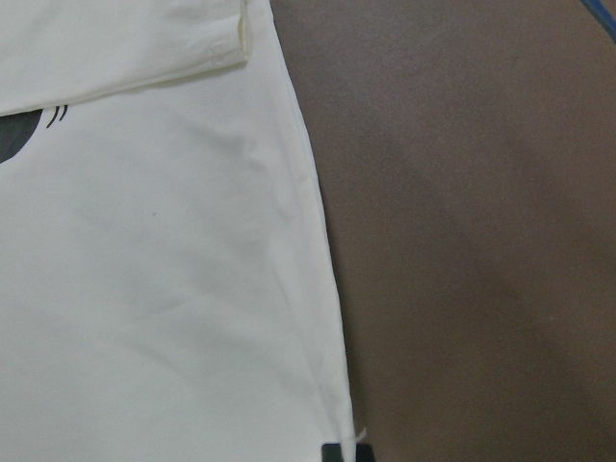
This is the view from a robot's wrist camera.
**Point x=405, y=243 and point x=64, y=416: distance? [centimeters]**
20.3 centimeters

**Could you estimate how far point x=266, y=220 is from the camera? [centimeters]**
23.5 centimeters

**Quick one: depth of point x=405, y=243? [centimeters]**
21.4 centimeters

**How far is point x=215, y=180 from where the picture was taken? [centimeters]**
25.0 centimeters

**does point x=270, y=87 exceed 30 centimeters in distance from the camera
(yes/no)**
no

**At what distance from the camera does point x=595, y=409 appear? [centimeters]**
17.9 centimeters

